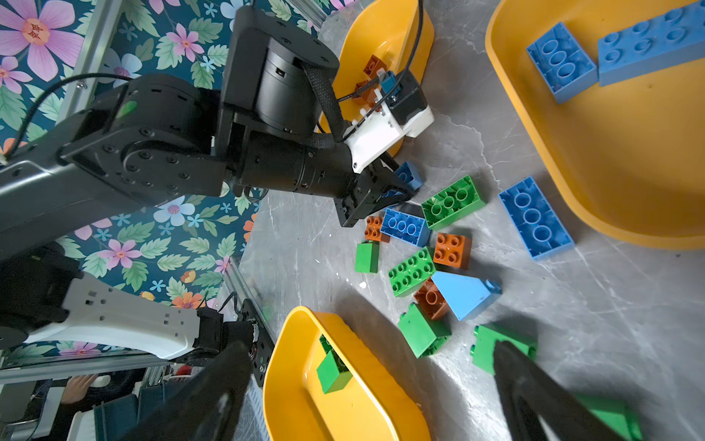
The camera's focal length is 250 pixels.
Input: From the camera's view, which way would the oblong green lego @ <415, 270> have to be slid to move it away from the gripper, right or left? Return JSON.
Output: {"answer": "right"}
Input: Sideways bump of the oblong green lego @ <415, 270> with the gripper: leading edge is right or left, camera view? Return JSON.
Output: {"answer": "right"}
